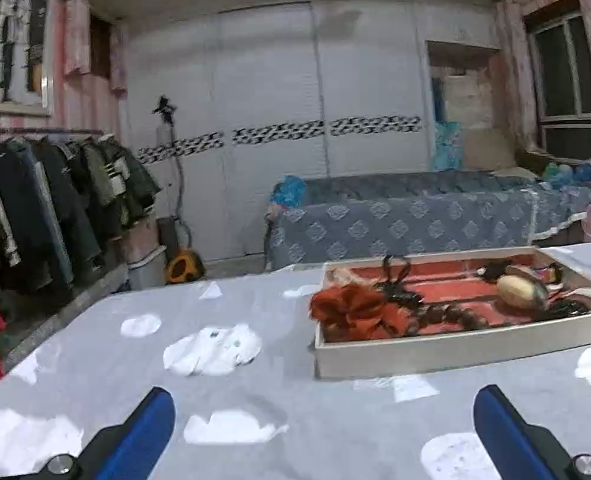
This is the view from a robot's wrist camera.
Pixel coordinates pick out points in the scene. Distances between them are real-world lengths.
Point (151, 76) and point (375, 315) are 3.7 m apart.
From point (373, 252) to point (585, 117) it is 2.5 m.
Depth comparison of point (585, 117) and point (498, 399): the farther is point (585, 117).
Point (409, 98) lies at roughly 3.3 m from the camera.
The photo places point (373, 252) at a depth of 1.6 m.
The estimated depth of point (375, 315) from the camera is 0.3 m.
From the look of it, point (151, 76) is 3.3 m from the camera.
